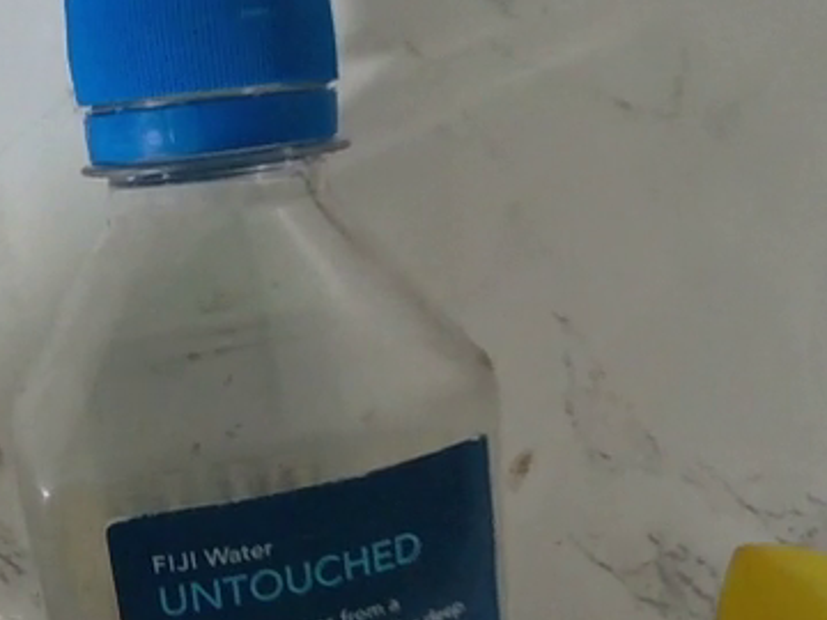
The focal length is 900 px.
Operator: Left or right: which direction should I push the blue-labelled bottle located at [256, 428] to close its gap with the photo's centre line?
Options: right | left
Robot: right
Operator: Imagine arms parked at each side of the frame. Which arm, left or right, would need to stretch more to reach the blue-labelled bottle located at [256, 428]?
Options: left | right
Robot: right
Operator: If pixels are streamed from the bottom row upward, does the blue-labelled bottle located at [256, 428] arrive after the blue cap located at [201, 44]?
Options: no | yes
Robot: no
